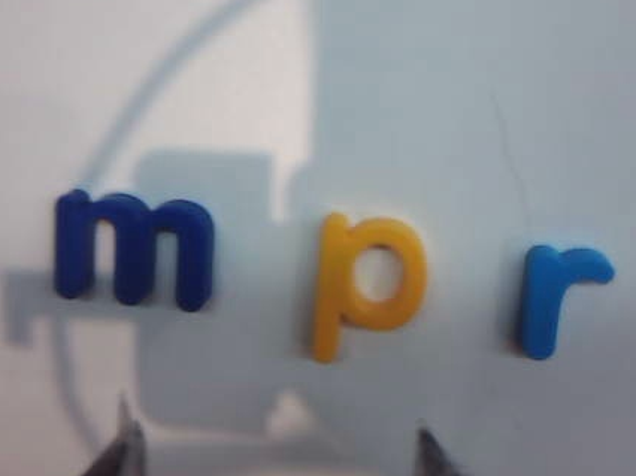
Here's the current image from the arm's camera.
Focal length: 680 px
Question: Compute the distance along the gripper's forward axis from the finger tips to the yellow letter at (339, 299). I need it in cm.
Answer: 4.6 centimeters

